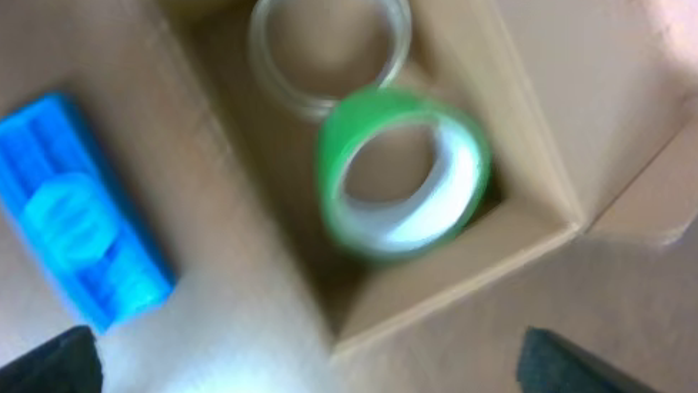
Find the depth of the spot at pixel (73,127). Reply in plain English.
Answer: Roughly 26.8 cm from the viewpoint.
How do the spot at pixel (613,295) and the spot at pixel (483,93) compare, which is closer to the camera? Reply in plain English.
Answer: It looks like the spot at pixel (483,93) is nearer.
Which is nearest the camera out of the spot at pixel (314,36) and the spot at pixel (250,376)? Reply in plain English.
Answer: The spot at pixel (314,36) is the nearer one.
